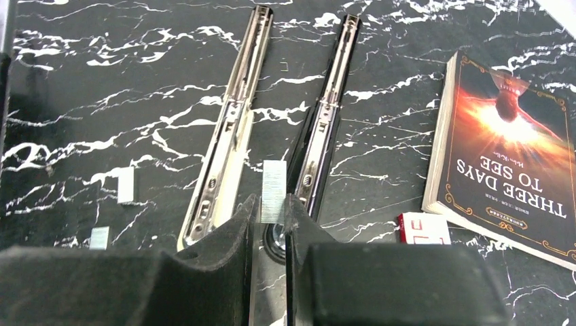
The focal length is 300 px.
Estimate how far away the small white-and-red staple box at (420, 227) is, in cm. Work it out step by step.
True size ≈ 4.1 cm
Opposite edges: (398, 227), (447, 228)
Size in pixels = √((447 − 398)² + (228 − 227)²) = 49 px
Depth = focal length × true size / size in pixels = 300 × 4.1 / 49 = 25.1 cm
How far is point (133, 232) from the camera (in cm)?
23.5
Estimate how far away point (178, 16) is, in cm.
35.4
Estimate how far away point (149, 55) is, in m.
0.322
